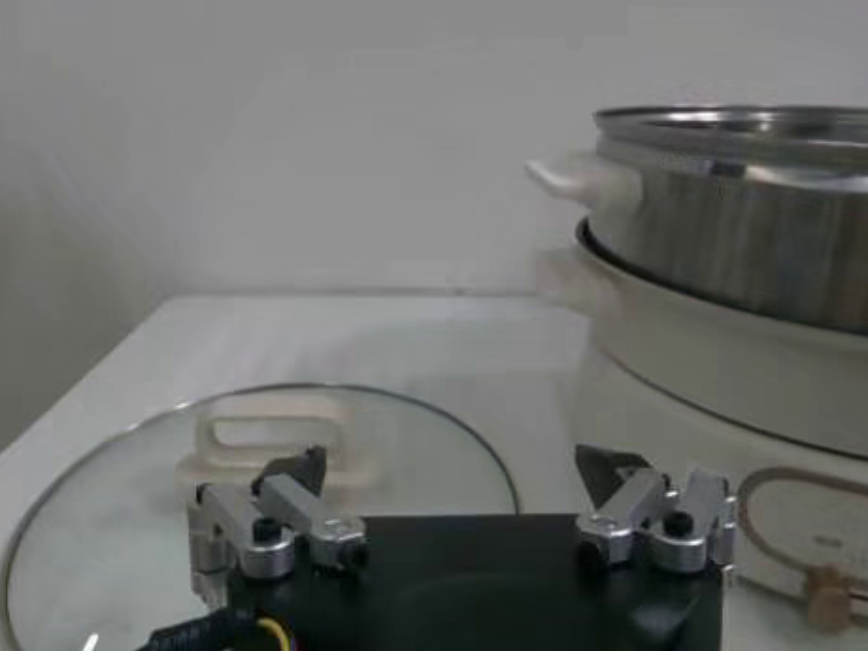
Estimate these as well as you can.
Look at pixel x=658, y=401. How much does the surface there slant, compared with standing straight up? 8 degrees
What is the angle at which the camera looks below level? 23 degrees
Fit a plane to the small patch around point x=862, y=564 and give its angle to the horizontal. 87 degrees
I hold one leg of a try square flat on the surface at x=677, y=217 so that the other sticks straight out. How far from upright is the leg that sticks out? 89 degrees
